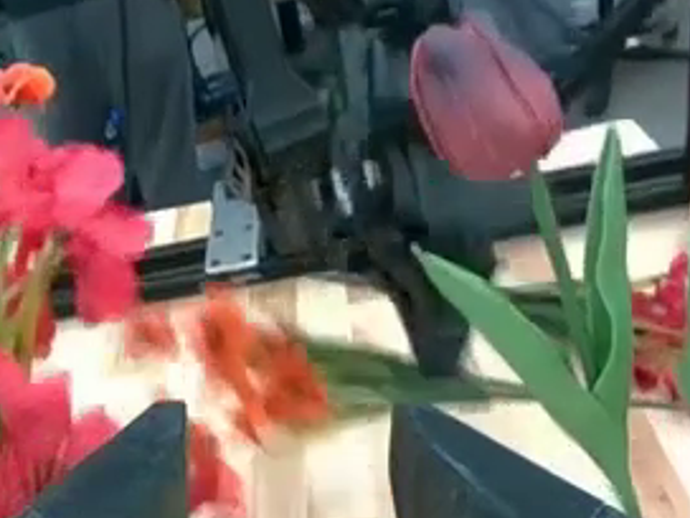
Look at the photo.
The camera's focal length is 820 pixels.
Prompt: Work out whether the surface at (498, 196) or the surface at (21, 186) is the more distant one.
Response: Between the surface at (498, 196) and the surface at (21, 186), the greater distance from the camera belongs to the surface at (498, 196).

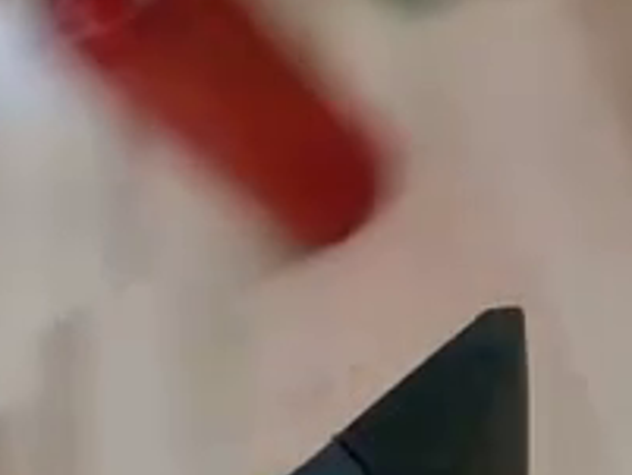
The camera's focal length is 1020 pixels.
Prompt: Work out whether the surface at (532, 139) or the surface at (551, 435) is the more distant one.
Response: Between the surface at (532, 139) and the surface at (551, 435), the greater distance from the camera belongs to the surface at (532, 139).

